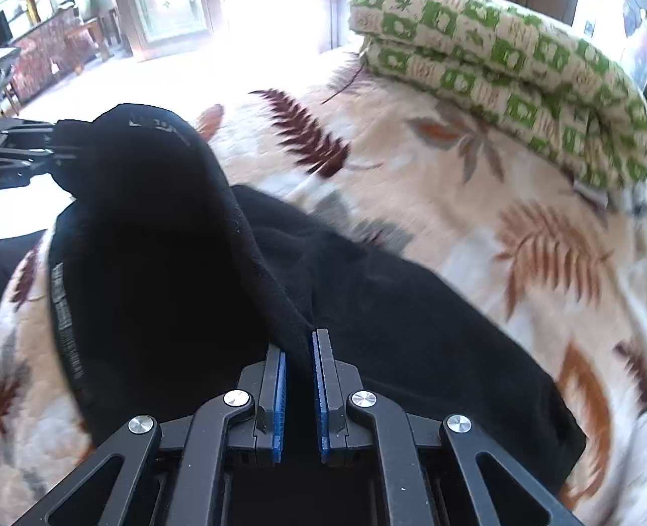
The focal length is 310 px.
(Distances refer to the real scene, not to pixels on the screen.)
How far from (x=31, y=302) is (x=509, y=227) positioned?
1.639ft

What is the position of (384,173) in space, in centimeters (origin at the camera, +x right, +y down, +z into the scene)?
(6.2, -8.8, 29.6)

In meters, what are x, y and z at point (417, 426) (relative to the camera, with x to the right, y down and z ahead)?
(0.025, 0.042, 0.070)

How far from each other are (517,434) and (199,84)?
1.698 m

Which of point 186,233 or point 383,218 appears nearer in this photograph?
point 186,233

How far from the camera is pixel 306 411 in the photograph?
0.376 ft

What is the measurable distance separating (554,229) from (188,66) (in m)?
1.938

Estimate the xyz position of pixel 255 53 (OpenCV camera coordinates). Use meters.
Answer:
(-0.372, -1.224, 1.475)

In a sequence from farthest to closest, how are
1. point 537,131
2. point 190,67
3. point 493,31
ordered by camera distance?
point 190,67 → point 537,131 → point 493,31

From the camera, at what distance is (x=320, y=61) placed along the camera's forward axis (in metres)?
0.448

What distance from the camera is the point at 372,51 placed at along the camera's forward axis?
0.365 metres

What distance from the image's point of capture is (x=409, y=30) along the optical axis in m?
0.293

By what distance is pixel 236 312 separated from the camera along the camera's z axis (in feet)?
0.594

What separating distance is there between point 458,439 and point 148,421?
7.4 cm

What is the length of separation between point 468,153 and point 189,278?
1.036ft

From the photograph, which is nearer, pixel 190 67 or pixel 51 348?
pixel 51 348

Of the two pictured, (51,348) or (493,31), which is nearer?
(51,348)

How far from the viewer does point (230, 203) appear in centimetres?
13.6

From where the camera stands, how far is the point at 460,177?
29.3 cm

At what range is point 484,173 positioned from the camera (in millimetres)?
298

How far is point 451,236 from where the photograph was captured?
25.9 centimetres

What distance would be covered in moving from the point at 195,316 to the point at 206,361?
31 mm

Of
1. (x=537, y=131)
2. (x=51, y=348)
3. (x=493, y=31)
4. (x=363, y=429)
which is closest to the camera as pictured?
(x=363, y=429)
